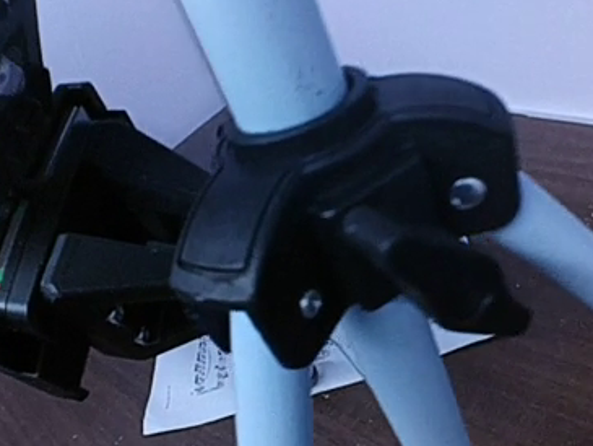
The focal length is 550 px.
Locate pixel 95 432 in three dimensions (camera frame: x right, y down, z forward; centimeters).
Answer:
(-18.4, 17.9, 44.5)

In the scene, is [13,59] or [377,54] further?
[377,54]

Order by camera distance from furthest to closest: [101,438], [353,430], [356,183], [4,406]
[4,406] → [101,438] → [353,430] → [356,183]

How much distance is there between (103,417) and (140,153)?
0.366 meters

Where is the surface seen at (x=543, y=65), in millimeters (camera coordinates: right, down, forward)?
(263, -176, 543)

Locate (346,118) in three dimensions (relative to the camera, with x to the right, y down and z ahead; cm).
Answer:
(0.7, -1.4, 7.5)

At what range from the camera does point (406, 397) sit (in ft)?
0.403

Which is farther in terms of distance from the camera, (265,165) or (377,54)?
(377,54)

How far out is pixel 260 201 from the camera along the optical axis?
0.074 meters

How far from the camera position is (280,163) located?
75 mm

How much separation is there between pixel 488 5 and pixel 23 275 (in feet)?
1.801

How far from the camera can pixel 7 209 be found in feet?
0.533

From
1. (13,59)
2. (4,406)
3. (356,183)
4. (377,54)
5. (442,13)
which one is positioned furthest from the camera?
(377,54)

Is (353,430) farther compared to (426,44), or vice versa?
(426,44)

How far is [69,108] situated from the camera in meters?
0.182

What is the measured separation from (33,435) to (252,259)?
20.33 inches

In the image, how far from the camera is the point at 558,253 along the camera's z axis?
0.089 meters

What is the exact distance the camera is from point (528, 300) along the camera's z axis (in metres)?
0.377

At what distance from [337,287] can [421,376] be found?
0.168 ft

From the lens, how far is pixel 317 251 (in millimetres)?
78

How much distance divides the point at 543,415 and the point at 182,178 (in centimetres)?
26.6

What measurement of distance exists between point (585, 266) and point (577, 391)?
266 mm

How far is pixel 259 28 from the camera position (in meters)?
0.069
